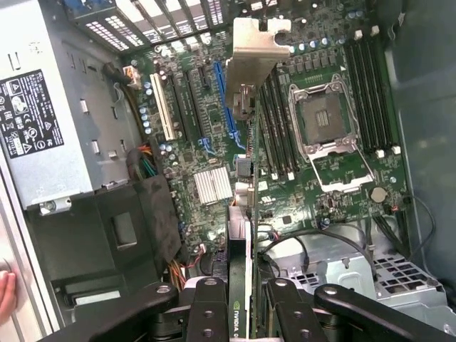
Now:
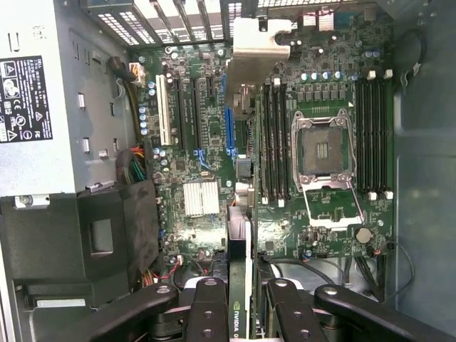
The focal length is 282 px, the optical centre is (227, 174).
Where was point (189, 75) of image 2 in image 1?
[181, 69]
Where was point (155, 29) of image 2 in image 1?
[143, 31]
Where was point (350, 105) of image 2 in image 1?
[342, 68]
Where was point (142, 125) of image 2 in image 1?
[145, 124]
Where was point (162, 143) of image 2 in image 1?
[167, 138]
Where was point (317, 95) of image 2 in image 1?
[308, 65]
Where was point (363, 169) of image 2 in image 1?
[366, 129]
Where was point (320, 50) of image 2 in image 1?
[304, 21]
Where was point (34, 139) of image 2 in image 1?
[47, 147]
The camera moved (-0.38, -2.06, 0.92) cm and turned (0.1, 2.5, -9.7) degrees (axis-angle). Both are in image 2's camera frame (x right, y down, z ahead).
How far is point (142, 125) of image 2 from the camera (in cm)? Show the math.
In image 1: (145, 124)
Lens distortion: small
Corrected for the turn = (145, 124) rotated by (-0.1, -2.5, 9.7) degrees = (141, 110)
Disparity in y = 110 - 125 = -15 px
Pixels from centre = 110 - 174 = -64 px
Depth = (focal length × move down - pixels from centre × move ahead) / disparity = (282 × (-2.06) - (-64) × 0.92) / (-15) = (-580.92 - (-58.88)) / (-15) = -522.04 / (-15) = 34.8 cm
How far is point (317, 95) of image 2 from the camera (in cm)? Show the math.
In image 1: (308, 65)
Lens distortion: small
Corrected for the turn = (308, 65) rotated by (-0.1, -2.5, 9.7) degrees = (312, 81)
Disparity in y = 81 - 95 = -14 px
Pixels from centre = 81 - 174 = -93 px
Depth = (focal length × move down - pixels from centre × move ahead) / disparity = (282 × (-2.06) - (-93) × 0.92) / (-14) = (-580.92 - (-85.56)) / (-14) = -495.36 / (-14) = 35.4 cm
